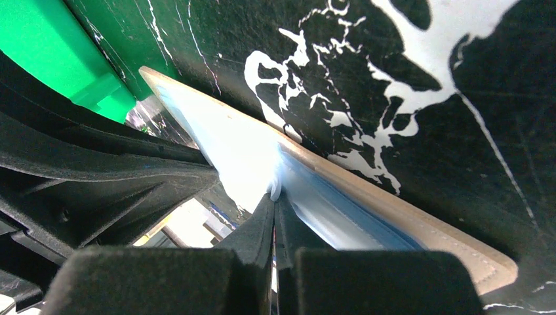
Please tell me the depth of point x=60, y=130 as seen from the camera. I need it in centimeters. 12.1 centimeters, roughly.
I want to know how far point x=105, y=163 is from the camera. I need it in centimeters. 12.3 centimeters from the camera.
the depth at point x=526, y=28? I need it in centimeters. About 3.7 centimeters.
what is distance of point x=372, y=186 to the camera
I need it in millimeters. That's 86 millimeters.
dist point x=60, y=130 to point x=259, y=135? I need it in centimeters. roughly 8.8 centimeters
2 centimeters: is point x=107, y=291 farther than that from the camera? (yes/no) yes
